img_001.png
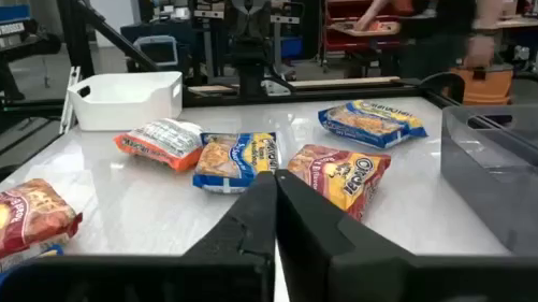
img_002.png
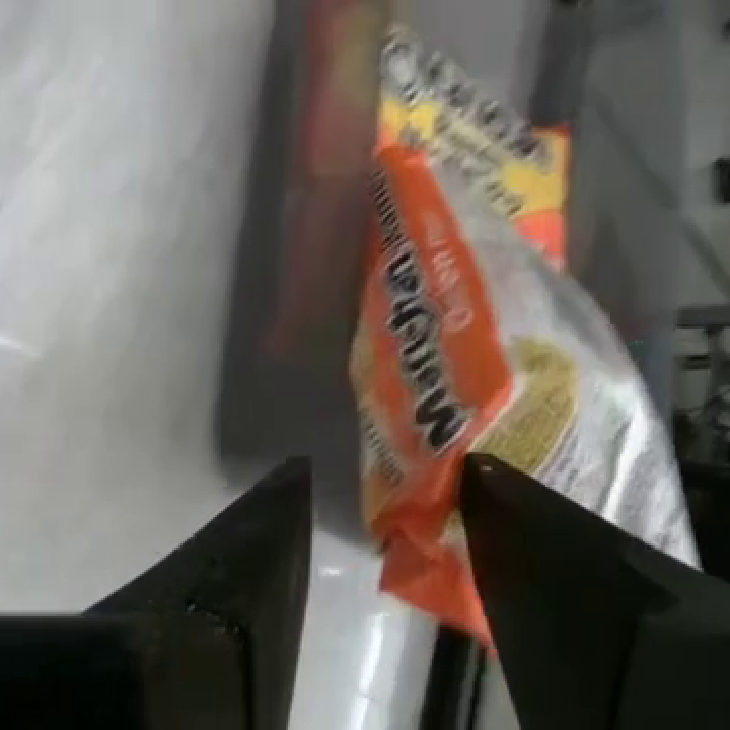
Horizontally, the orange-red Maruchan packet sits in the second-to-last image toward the left.
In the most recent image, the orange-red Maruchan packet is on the right.
